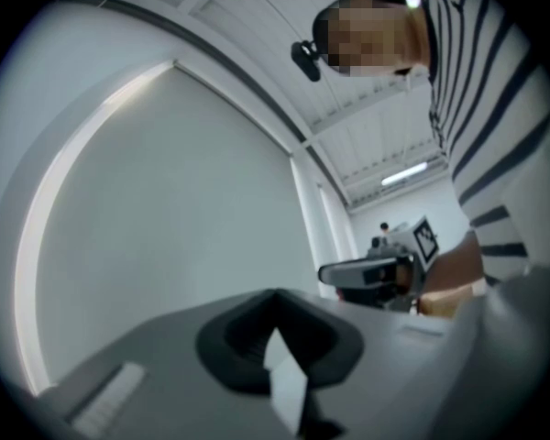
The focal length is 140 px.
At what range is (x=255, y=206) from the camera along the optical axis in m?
0.828

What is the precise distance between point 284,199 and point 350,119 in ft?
4.911

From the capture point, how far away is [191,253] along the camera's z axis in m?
0.430

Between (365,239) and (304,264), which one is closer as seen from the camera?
(304,264)

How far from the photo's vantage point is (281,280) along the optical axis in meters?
0.789

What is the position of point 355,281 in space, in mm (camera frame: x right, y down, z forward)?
(97, 75, 145)

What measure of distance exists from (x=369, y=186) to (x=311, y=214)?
3.224 meters

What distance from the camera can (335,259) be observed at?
1.216m

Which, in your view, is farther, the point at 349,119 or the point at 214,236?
the point at 349,119

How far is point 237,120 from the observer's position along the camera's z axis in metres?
1.025

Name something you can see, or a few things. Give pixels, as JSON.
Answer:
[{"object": "distant person", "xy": [383, 230]}, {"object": "ceiling light strip", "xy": [408, 174]}]

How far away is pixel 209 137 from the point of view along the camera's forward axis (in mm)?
691

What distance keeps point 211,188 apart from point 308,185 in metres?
1.198

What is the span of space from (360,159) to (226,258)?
3105mm

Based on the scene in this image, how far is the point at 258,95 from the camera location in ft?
3.847

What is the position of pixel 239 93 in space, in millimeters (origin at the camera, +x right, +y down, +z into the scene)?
(-318, -1145, 972)

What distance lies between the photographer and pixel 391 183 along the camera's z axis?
3436 mm

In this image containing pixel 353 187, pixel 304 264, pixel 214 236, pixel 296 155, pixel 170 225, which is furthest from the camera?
pixel 353 187
